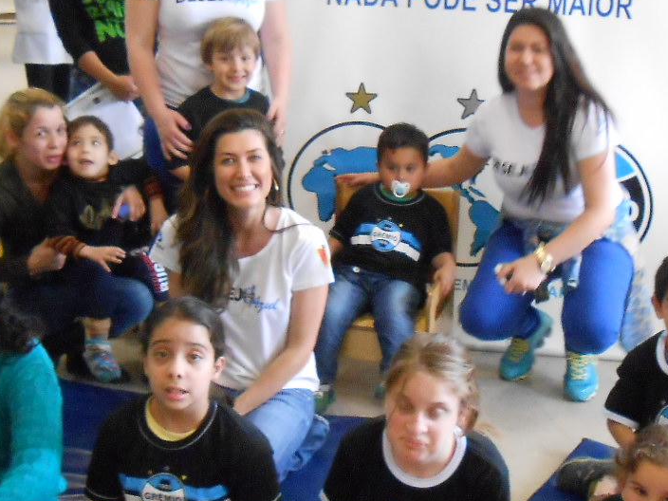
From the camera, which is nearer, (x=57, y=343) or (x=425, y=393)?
(x=425, y=393)

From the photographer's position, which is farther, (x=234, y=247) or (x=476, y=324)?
(x=476, y=324)

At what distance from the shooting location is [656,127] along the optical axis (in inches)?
131

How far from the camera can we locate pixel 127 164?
3362mm

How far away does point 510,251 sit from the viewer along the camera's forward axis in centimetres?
315

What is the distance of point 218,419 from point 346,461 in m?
0.25

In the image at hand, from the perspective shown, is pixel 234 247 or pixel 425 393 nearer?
pixel 425 393

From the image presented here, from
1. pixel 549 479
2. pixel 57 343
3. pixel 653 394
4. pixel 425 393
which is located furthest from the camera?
pixel 57 343

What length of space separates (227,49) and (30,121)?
589 millimetres

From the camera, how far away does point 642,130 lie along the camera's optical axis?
3329 millimetres

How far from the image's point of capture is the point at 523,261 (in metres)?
2.93

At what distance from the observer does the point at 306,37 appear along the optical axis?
11.5 ft

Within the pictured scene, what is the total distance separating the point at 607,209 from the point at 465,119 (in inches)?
25.2

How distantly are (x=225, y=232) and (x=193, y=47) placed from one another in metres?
0.96

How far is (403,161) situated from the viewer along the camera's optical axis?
3.11m

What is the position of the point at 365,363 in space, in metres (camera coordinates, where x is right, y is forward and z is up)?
(0.10, 3.49, -0.36)

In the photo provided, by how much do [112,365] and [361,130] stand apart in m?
1.07

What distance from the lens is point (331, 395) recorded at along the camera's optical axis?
123 inches

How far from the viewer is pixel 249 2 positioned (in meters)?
3.34

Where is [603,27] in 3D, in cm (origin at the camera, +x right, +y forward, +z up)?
(81, 327, 67)

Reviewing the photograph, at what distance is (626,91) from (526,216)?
0.53 metres

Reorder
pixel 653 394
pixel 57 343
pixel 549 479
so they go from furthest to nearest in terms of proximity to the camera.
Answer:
pixel 57 343
pixel 549 479
pixel 653 394

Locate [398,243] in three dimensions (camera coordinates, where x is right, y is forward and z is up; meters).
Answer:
(0.18, 3.13, 0.02)
